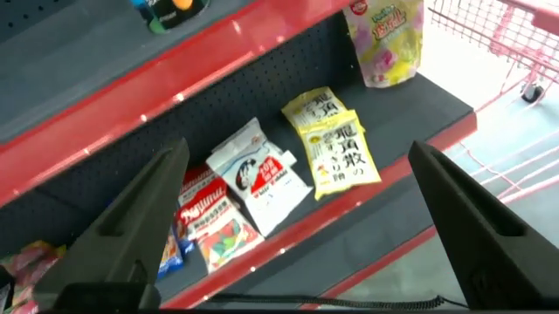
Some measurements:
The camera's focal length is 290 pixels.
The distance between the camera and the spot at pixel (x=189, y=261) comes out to 59.7 cm.
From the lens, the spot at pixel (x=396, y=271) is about 89.3 cm away.
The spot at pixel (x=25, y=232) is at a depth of 68.5 cm.
